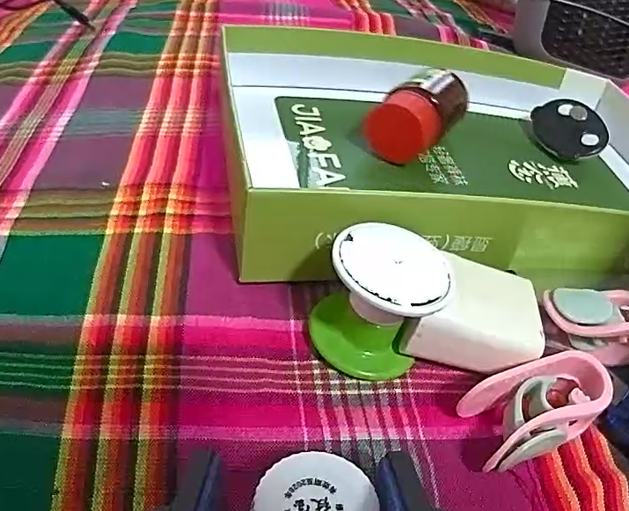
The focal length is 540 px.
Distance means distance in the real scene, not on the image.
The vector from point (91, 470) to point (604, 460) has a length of 145mm.
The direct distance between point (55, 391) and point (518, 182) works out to 211mm.
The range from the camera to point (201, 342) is 151mm.
